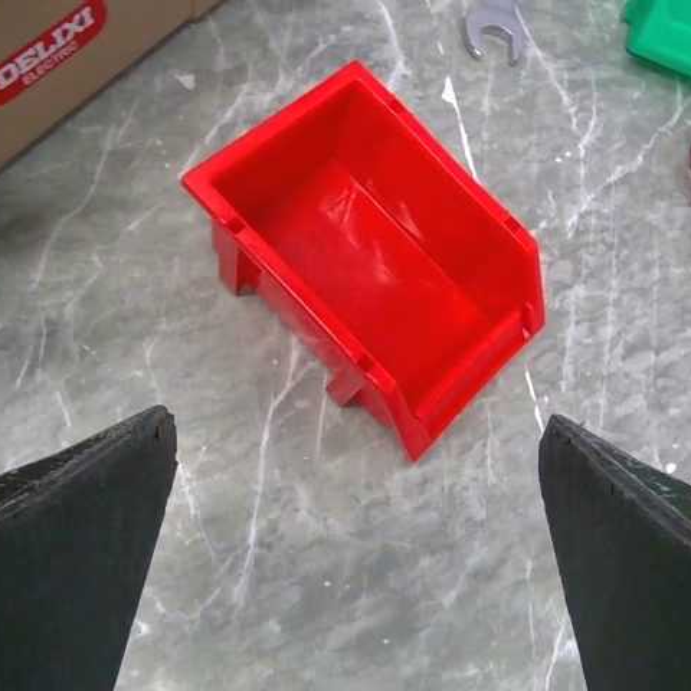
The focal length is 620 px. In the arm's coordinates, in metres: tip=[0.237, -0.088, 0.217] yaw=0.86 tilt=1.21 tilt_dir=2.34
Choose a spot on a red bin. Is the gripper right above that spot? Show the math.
Red bin: at (390, 262)
Going straight down, the gripper lands at: (275, 493)
Offset right in the picture ≈ 0.061 m
Offset up in the picture ≈ 0.144 m
Picture right, in the arm's axes = (cos(yaw), sin(yaw)) = (cos(0.86), sin(0.86)) = (0.652, 0.758)
Picture up, in the arm's axes = (-sin(yaw), cos(yaw)) = (-0.758, 0.652)
Move = offset right × picture right + offset up × picture up = 0.061 × (0.652, 0.758) + 0.144 × (-0.758, 0.652) = (-0.069, 0.140) m
Target = tip + move = (0.237, -0.088) + (-0.069, 0.140) = (0.168, 0.052) m
Distance to move = √((-0.069)² + 0.140²) = 0.156 m
Lined up (within 0.02 m)? 0.156 ≥ 0.02, so no
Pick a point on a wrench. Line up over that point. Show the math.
Wrench: at (500, 28)
Going straight down, the gripper lands at: (275, 493)
Offset right in the picture ≈ 0.140 m
Offset up in the picture ≈ 0.343 m
Picture right, in the arm's axes = (cos(yaw), sin(yaw)) = (cos(0.86), sin(0.86)) = (0.652, 0.758)
Picture up, in the arm's axes = (-sin(yaw), cos(yaw)) = (-0.758, 0.652)
Move = offset right × picture right + offset up × picture up = 0.140 × (0.652, 0.758) + 0.343 × (-0.758, 0.652) = (-0.169, 0.330) m
Target = tip + move = (0.237, -0.088) + (-0.169, 0.330) = (0.068, 0.242) m
Distance to move = √((-0.169)² + 0.330²) = 0.371 m
Lined up before the move (within 0.02 m)? 0.371 ≥ 0.02, so no
